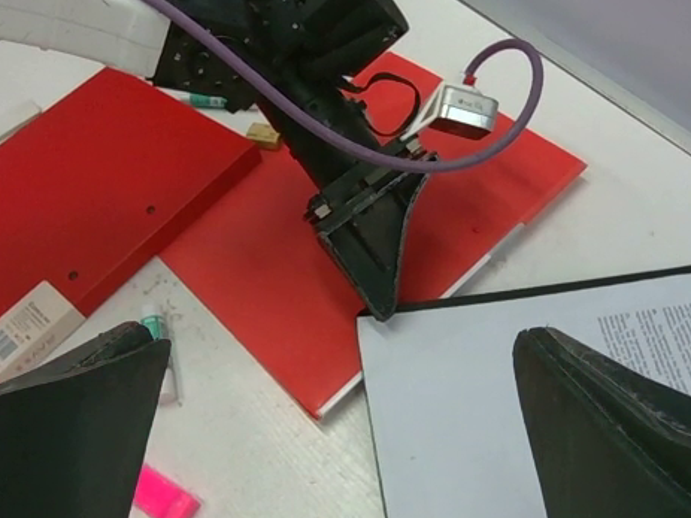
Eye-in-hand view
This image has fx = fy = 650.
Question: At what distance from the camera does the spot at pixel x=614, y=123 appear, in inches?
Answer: Approx. 23.7 in

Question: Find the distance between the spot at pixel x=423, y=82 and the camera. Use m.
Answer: Approx. 0.640 m

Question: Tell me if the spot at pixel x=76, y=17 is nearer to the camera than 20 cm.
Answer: No

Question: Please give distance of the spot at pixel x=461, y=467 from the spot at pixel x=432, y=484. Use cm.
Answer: Approx. 2.4 cm

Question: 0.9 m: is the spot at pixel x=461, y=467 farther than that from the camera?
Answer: No

